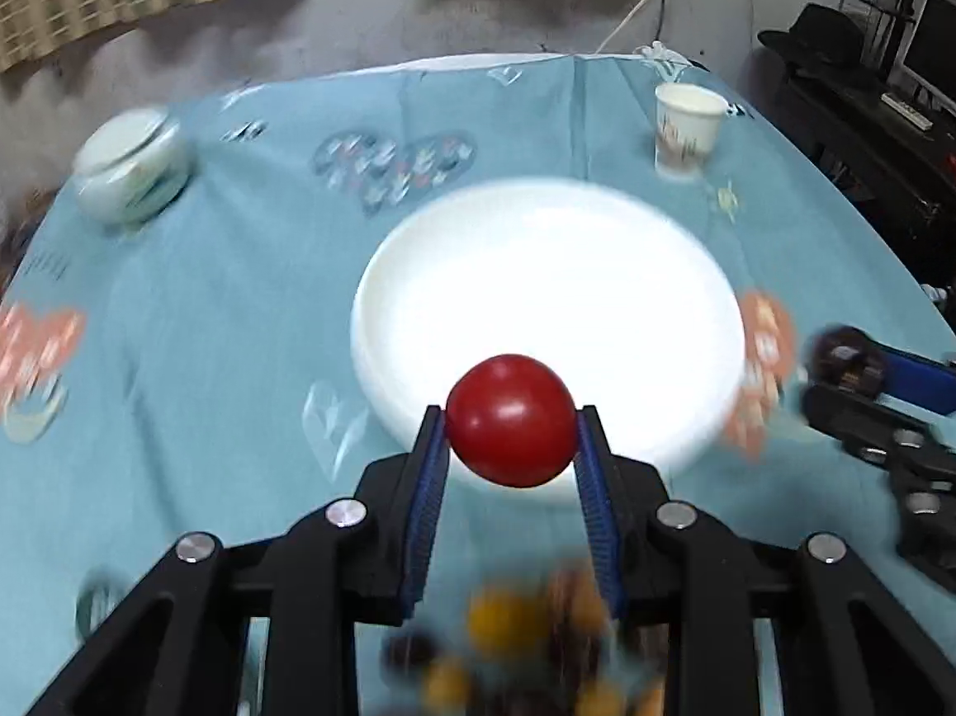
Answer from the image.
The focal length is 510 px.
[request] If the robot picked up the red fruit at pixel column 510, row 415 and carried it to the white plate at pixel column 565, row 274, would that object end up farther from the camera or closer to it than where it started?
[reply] Farther
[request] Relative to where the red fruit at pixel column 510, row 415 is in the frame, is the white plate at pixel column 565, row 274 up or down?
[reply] Up
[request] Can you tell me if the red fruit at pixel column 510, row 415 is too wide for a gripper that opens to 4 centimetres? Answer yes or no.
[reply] No
